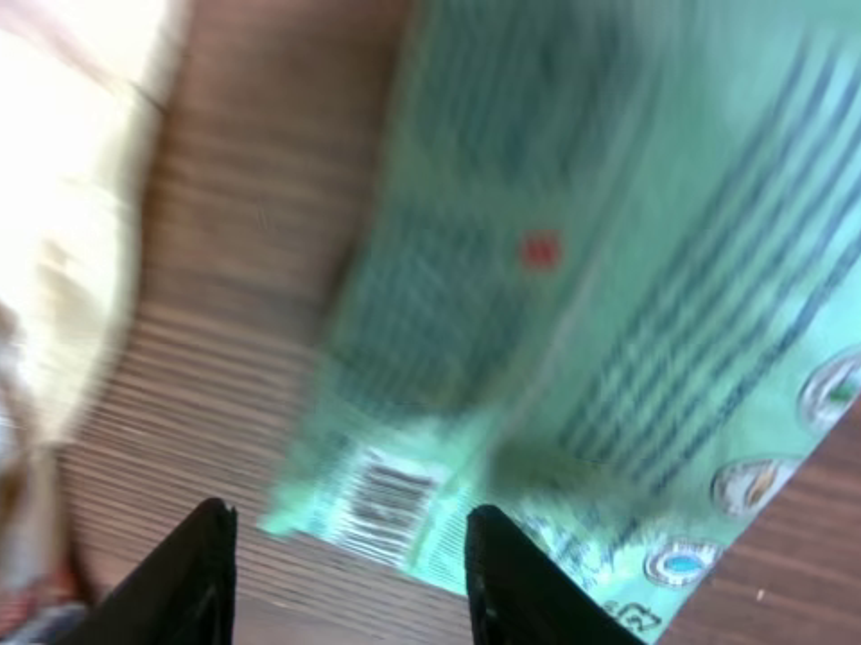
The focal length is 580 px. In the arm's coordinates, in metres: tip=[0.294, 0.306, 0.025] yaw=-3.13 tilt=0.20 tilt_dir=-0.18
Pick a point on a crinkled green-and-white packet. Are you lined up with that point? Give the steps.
Crinkled green-and-white packet: pixel (619, 430)
Where the gripper would land: (394, 432)
Gap right in the image ~ 0.043 m
Gap up in the image ~ 0.008 m
Image right, in the arm's axes = (cos(yaw), sin(yaw)) = (cos(-3.13), sin(-3.13)) = (-1.000, -0.012)
Image up, in the arm's axes = (-sin(yaw), cos(yaw)) = (0.012, -1.000)
Move = gap right * image right + gap up * image up = 0.043 * (-1.000, -0.012) + 0.008 * (0.012, -1.000) = (-0.043, -0.009) m
Goal = tip + move = (0.294, 0.306) + (-0.043, -0.009) = (0.251, 0.297) m
Distance to move = sqrt((-0.043)**2 + (-0.009)**2) = 0.044 m
Lined up (within 0.02 m)? 0.044 >= 0.02, so no
